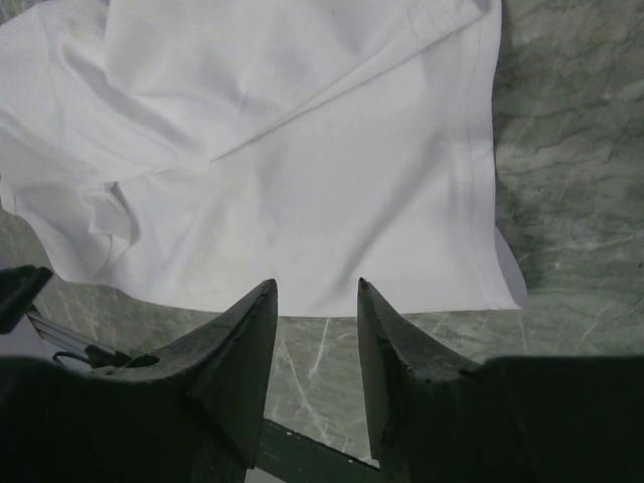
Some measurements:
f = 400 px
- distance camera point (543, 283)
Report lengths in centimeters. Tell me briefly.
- 21 centimetres from the camera.
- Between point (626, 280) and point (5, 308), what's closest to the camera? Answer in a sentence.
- Point (626, 280) is in front.
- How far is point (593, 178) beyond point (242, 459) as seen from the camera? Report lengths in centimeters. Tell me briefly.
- Estimated 8 centimetres.
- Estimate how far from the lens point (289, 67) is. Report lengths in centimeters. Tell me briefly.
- Around 21 centimetres.
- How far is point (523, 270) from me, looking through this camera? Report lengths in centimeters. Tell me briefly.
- About 21 centimetres from the camera.
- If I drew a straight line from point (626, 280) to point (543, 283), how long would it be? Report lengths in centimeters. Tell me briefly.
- Roughly 4 centimetres.
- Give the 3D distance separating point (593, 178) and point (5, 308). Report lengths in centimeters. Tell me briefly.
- Somewhere around 48 centimetres.
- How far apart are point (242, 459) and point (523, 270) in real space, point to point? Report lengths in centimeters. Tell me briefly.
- Roughly 18 centimetres.
